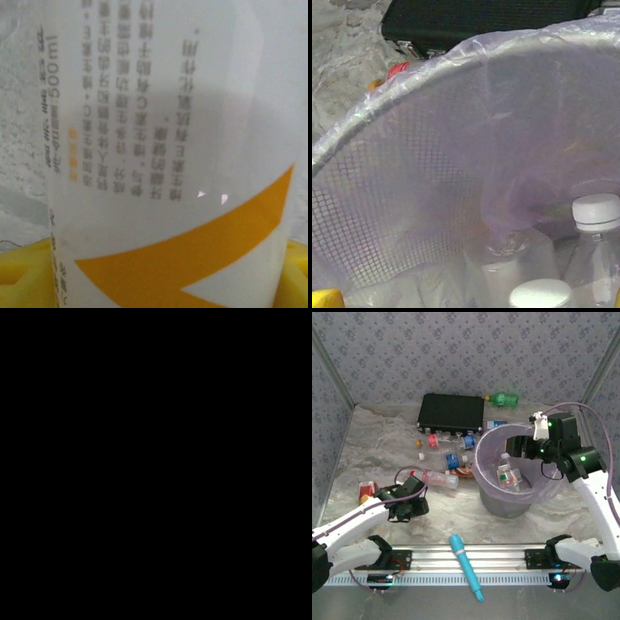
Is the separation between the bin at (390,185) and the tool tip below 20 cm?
yes

